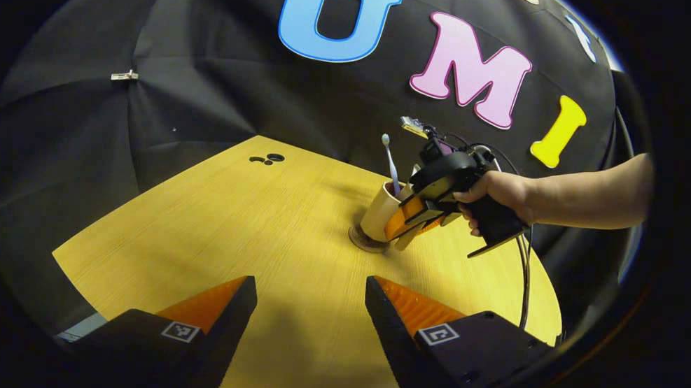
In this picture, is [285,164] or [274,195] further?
[285,164]

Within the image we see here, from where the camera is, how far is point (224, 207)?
1.233 feet

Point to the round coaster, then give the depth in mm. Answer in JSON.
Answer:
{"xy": [365, 243], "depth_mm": 417}

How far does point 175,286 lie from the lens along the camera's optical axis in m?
0.209

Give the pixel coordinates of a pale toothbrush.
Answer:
(393,169)

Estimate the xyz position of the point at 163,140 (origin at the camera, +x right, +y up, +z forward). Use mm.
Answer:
(-584, 195, 532)

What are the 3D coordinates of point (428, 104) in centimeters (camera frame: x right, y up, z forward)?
(25.0, 28.8, 57.5)

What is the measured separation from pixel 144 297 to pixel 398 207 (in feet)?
1.318

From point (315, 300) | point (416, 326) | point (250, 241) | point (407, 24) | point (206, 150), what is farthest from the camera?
point (206, 150)

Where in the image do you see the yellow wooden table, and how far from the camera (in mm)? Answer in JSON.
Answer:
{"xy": [217, 240], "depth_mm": 307}

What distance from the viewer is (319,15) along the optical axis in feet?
1.392

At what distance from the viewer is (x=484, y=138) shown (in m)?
0.606

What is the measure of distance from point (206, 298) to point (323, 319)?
211mm

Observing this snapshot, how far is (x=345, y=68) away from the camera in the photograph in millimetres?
533

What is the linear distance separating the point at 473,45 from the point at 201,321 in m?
0.786

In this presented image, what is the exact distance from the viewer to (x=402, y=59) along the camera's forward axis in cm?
49.7

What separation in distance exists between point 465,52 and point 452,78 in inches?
4.24

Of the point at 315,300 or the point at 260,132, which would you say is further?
the point at 260,132

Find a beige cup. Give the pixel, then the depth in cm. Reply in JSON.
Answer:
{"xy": [377, 213], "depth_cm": 38.4}

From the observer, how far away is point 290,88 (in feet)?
1.950

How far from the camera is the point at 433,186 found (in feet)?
0.905
